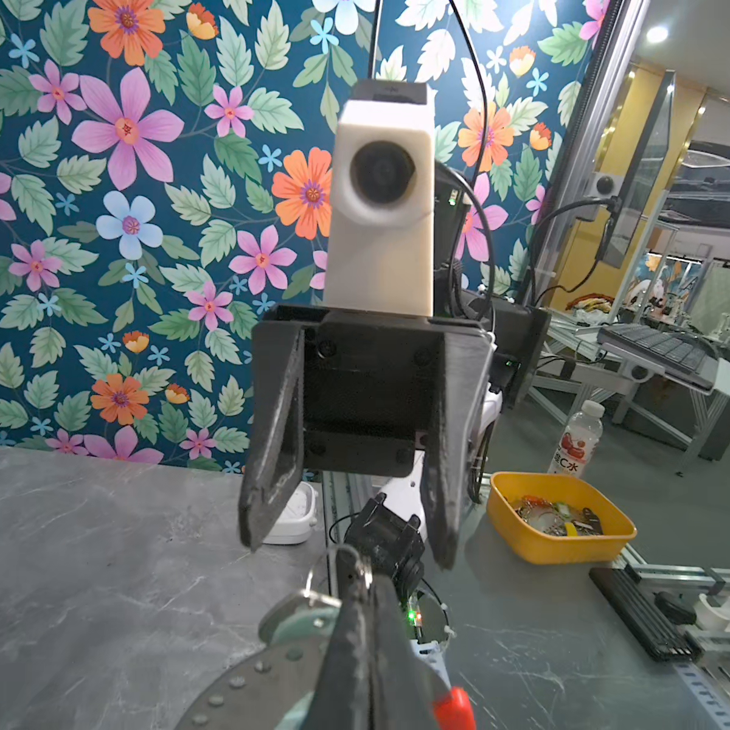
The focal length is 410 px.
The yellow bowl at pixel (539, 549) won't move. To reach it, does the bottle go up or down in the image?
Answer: Down
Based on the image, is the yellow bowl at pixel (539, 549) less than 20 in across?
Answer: Yes
